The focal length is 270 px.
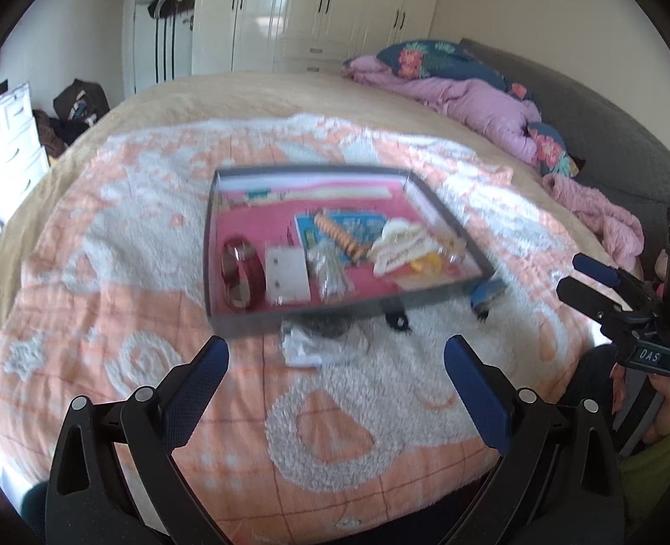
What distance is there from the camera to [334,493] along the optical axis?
0.145 m

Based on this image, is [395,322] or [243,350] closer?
[243,350]

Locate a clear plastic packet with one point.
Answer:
(307,344)

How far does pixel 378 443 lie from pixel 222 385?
0.420ft

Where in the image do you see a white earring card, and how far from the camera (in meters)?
(288, 274), 0.250 meters

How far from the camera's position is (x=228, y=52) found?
168.5cm

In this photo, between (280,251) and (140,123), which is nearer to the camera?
(280,251)

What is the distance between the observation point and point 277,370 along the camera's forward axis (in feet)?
0.656

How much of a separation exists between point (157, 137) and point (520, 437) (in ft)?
2.266

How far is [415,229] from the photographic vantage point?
0.264 metres

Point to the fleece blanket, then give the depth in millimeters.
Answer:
(344, 428), 177 millimeters

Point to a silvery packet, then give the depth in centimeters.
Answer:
(330, 272), 24.5 centimeters

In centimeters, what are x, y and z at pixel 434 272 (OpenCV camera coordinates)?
(10.7, 0.0, 27.4)

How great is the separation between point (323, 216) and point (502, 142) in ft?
3.372

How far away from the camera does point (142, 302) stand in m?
0.201

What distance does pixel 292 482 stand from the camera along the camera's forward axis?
0.144 m

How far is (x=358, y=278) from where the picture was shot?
27.2 cm

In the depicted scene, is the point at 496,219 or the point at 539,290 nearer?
the point at 539,290

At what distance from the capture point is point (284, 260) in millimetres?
259

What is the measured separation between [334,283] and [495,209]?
412 millimetres

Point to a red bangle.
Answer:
(242, 276)

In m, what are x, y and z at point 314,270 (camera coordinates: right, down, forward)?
(-0.019, -0.002, 0.257)

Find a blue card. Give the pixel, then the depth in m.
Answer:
[357, 229], 0.322 m
